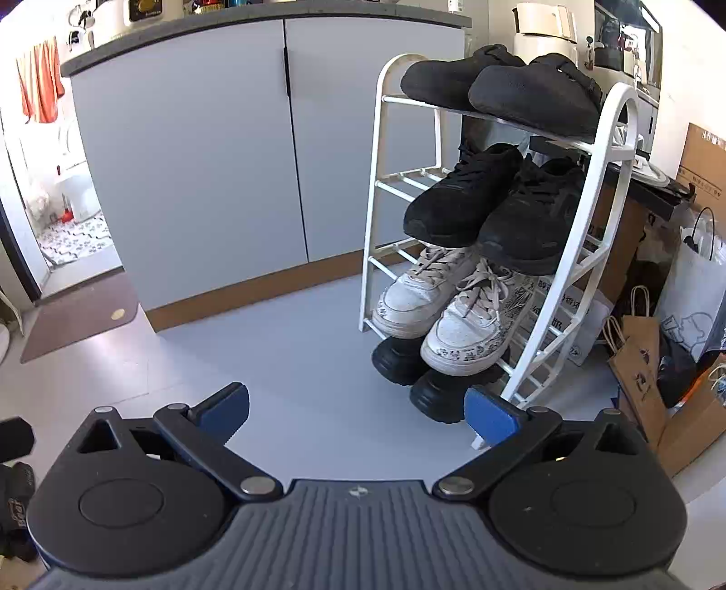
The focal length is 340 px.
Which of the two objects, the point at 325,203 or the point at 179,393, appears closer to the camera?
the point at 179,393

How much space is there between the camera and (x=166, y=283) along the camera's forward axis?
0.768m

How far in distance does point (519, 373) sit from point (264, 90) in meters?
0.729

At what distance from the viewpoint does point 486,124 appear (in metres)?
0.890

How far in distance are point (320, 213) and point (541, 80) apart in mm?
657

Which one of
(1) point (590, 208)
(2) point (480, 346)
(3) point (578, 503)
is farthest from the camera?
(2) point (480, 346)

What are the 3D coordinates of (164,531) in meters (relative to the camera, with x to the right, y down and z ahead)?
(-0.032, 0.036, 0.039)

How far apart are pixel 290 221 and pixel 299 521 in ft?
2.726

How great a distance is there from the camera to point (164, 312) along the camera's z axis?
819mm

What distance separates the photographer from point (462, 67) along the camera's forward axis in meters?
0.326

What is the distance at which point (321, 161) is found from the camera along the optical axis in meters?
0.753

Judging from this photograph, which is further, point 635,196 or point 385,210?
point 385,210

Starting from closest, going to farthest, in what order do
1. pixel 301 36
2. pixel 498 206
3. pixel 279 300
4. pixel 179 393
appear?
pixel 498 206 → pixel 301 36 → pixel 179 393 → pixel 279 300

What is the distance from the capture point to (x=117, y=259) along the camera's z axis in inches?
46.28

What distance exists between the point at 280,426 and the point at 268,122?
0.649 metres

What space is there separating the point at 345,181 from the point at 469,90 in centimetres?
54.3

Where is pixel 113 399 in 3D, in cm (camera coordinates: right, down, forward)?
(-62.8, 23.4, 66.4)

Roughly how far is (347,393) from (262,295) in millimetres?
400

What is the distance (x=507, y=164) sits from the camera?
40.8 cm

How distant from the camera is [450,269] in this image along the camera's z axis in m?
0.527

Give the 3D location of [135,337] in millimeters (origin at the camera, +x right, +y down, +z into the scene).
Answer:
(-663, 89, 833)

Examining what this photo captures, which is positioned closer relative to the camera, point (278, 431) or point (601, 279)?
point (278, 431)

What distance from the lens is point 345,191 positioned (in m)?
0.832
